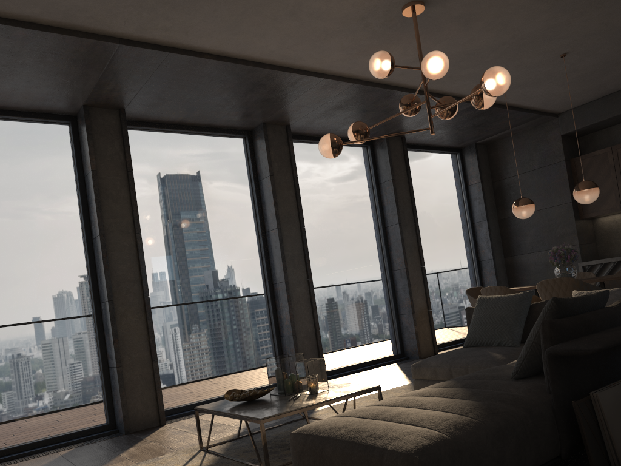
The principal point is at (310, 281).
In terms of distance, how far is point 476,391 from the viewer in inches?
102

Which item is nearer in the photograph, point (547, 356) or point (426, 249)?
point (547, 356)

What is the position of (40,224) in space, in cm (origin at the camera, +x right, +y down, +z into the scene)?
(-243, -52, 484)

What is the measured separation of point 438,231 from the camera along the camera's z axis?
798 cm

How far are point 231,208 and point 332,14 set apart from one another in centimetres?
251

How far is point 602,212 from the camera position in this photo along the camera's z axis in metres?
7.28

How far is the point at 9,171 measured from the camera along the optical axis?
4738 millimetres

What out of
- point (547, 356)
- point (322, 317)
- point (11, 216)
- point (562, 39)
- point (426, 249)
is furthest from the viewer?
point (426, 249)

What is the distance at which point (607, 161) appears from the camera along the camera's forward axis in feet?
23.5

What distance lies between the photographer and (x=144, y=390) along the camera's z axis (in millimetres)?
4930

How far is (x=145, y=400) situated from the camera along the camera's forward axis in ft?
16.2

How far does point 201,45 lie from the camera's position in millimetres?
4231

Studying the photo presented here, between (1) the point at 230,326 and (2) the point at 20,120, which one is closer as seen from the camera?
(2) the point at 20,120

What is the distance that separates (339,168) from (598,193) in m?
3.05

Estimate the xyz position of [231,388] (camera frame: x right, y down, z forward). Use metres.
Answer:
(-0.85, 1.13, 5.73)

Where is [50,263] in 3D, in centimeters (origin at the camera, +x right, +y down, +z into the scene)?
(-235, -17, 484)

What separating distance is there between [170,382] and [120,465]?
1.68m

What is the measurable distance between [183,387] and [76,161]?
2.41 meters

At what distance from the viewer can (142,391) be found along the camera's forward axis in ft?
16.1

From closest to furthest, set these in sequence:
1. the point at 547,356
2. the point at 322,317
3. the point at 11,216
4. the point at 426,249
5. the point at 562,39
1. the point at 547,356
2. the point at 11,216
3. the point at 562,39
4. the point at 322,317
5. the point at 426,249

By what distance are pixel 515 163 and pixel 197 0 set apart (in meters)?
5.91

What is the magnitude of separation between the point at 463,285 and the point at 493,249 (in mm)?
766

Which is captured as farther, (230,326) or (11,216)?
(230,326)
